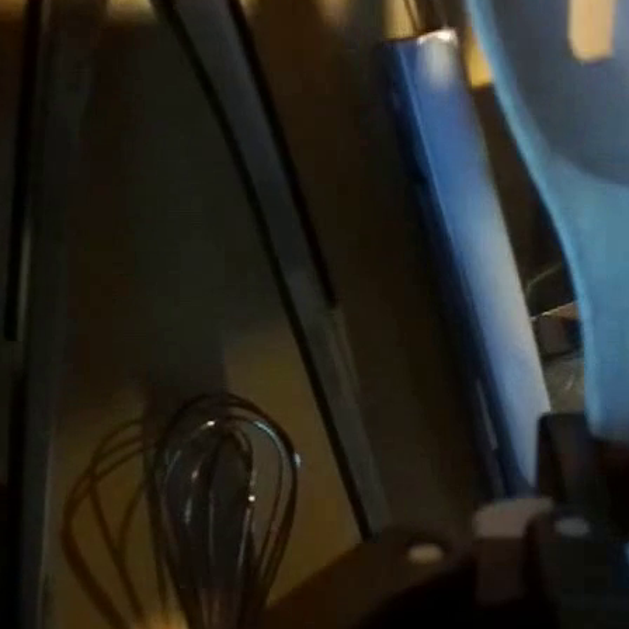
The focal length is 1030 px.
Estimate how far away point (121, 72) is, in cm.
24.4
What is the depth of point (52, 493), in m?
0.270
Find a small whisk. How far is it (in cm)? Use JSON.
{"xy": [228, 487], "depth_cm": 28.3}
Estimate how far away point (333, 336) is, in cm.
25.6
